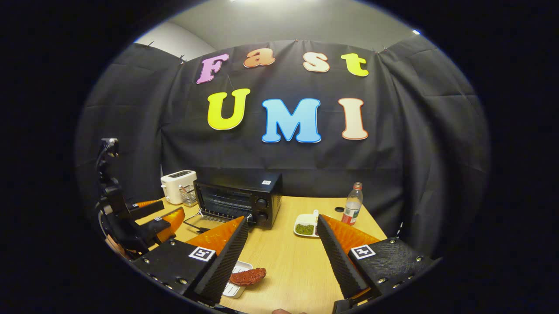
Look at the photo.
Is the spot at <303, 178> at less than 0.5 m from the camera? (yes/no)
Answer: No
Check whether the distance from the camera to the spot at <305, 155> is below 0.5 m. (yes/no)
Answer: No
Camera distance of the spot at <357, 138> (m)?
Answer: 0.701 m
